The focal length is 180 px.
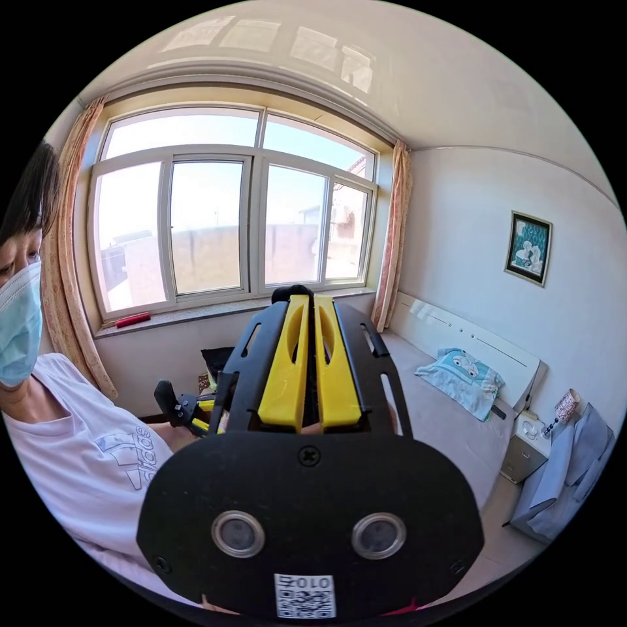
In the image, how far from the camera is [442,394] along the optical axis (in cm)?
121.6

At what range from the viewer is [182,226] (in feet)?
3.351

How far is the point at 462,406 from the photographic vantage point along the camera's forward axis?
1.081 m

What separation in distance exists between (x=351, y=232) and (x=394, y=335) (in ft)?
4.132

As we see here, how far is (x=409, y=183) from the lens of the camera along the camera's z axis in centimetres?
149.4

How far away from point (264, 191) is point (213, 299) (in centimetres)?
93.2

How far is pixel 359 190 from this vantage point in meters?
1.637

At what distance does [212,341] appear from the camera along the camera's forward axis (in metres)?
1.269

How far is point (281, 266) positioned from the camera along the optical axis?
1565mm

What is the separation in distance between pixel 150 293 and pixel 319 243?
5.041ft

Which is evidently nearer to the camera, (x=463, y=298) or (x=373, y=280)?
(x=463, y=298)

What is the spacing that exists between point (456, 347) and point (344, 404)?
6.619ft

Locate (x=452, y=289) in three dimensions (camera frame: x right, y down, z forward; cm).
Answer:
(137.6, -31.3, 150.2)

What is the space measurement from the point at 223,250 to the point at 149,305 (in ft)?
2.390

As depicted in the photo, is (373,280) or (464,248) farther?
(373,280)

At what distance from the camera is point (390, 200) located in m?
1.575

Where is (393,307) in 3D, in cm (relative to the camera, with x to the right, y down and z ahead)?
(92.5, -14.7, 202.0)

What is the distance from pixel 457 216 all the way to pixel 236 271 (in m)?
2.103

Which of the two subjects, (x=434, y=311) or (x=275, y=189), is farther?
(x=434, y=311)

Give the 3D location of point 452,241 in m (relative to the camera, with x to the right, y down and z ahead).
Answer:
(1.351, -0.768, 1.399)

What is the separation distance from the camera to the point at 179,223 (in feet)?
3.274
